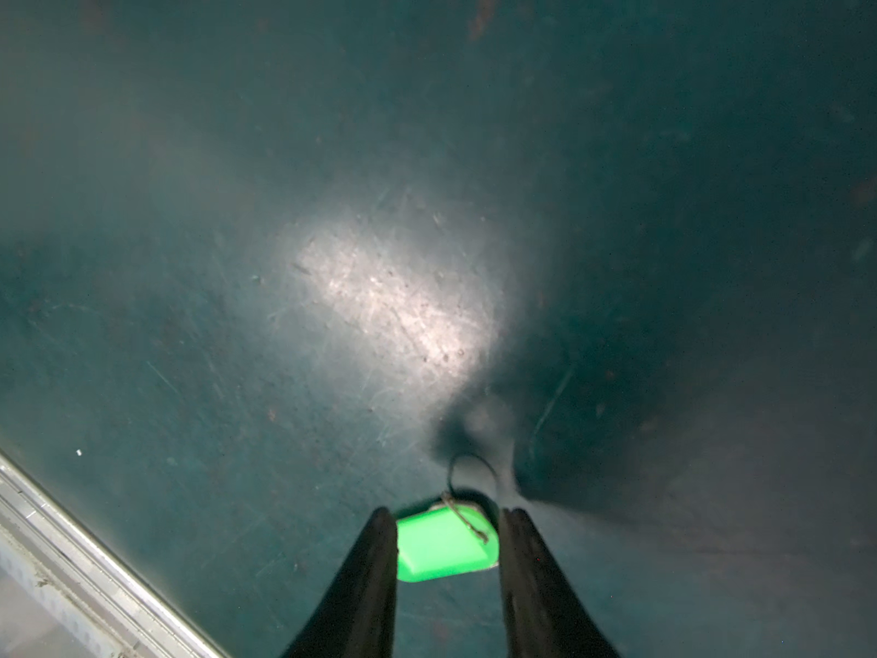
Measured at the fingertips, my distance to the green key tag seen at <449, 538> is 0.9 in.
